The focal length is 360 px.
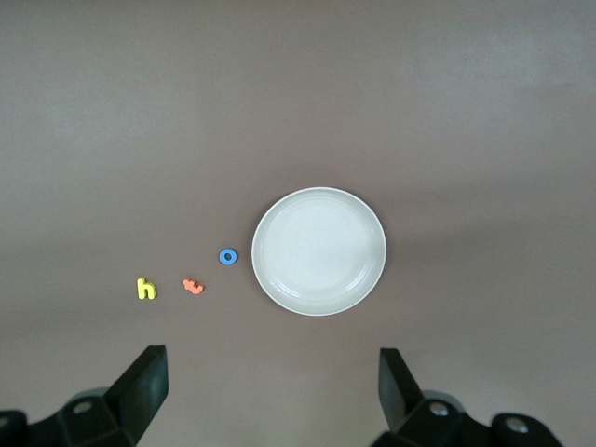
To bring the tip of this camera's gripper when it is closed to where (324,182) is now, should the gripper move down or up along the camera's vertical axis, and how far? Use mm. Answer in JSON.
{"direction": "up", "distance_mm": 121}

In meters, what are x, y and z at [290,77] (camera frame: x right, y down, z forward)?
(-0.014, -0.202, 0.494)

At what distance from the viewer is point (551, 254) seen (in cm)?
57.1

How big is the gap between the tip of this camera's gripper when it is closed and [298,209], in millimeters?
380

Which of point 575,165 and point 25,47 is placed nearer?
point 25,47

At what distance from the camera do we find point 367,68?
1.625ft

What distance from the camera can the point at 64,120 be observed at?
1.619 ft

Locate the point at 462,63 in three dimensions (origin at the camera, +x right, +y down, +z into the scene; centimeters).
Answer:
(22.6, -22.5, 49.9)

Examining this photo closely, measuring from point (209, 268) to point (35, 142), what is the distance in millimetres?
299

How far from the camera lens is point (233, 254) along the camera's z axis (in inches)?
21.40

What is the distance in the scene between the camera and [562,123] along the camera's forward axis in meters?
0.53

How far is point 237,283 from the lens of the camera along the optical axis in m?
0.56

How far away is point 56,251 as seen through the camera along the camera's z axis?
53.6 cm

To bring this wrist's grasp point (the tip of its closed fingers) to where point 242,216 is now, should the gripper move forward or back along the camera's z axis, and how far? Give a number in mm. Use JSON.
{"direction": "forward", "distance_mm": 372}

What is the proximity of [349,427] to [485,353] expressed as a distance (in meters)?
0.27

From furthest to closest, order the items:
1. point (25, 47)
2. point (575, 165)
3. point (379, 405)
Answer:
point (379, 405) → point (575, 165) → point (25, 47)

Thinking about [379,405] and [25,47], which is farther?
[379,405]

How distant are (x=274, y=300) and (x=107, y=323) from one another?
270 mm

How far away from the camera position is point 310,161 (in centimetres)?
52.1

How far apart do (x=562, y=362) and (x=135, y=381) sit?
0.73m

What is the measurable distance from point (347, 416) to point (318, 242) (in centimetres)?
32.2

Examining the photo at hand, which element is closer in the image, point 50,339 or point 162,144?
point 162,144

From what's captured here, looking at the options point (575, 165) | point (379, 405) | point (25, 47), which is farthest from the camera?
point (379, 405)

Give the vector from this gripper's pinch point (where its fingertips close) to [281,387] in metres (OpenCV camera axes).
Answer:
(-0.021, 0.215, 0.442)

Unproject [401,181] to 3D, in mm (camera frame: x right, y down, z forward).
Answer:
(150, -65, 534)

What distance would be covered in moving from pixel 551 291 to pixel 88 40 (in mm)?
787

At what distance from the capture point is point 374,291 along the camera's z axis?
0.57 meters
